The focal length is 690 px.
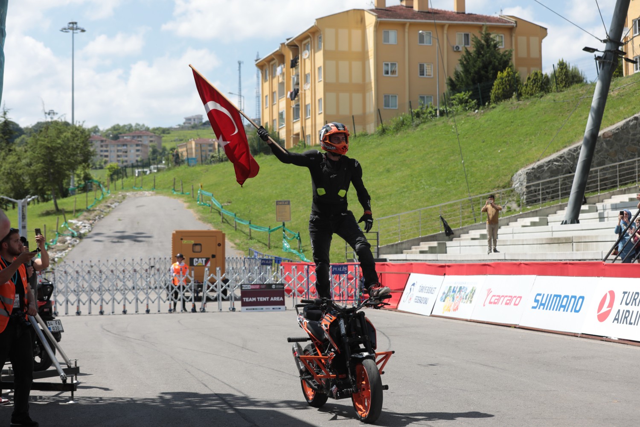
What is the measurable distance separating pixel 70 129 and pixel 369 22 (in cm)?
3011

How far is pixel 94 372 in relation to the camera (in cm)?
971

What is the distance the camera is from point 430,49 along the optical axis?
65.4 meters

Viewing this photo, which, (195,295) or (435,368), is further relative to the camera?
(195,295)

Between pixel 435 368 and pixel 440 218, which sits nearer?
pixel 435 368

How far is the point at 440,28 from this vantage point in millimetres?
64875

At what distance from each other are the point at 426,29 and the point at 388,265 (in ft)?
156

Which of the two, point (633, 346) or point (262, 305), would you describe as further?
point (262, 305)

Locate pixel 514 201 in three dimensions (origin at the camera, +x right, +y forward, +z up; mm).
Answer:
(9153, 32688, 553)

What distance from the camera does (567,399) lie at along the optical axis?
7.20m

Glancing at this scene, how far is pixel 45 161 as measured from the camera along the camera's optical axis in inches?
2405

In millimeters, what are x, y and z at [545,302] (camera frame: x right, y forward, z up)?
(4680, 14406, -1855)

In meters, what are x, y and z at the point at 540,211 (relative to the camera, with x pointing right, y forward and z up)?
(9.02, 28.41, 0.08)

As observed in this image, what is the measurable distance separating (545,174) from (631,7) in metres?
25.9

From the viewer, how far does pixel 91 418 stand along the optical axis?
664 cm

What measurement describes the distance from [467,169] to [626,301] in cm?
2888

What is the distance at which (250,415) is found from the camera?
6539 millimetres

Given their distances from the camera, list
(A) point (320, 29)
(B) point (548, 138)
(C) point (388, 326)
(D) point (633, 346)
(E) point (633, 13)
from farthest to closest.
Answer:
(A) point (320, 29)
(E) point (633, 13)
(B) point (548, 138)
(C) point (388, 326)
(D) point (633, 346)

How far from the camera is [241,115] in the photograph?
8.91 metres

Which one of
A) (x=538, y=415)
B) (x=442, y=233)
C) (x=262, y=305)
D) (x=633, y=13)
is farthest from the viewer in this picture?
(x=633, y=13)

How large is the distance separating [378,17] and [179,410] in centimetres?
6069

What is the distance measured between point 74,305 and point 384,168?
27.6m

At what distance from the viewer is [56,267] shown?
3656 centimetres
